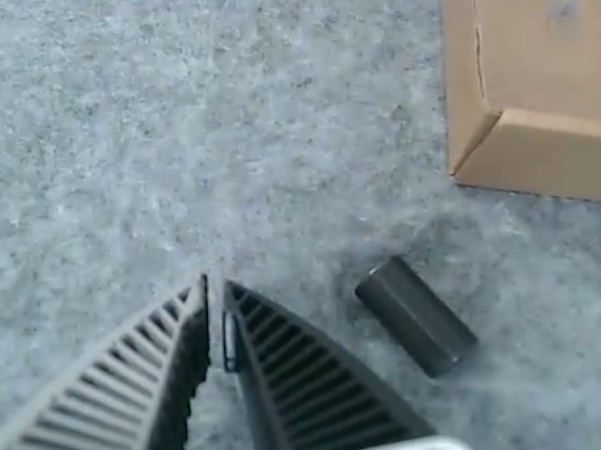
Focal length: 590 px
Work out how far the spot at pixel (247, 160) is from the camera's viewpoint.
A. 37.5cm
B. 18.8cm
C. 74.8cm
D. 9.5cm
B.
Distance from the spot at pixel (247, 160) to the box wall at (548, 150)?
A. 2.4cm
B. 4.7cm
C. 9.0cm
C.
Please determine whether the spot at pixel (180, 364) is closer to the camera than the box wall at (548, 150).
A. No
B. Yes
B.
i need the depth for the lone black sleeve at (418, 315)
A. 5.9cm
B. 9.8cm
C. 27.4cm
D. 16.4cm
D.
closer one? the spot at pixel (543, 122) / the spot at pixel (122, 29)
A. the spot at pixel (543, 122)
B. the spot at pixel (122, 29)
A.
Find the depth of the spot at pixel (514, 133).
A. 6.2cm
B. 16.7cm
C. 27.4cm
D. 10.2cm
B.
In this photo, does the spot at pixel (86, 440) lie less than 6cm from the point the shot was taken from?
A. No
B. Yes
A.
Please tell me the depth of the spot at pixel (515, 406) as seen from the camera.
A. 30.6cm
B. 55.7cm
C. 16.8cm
C.
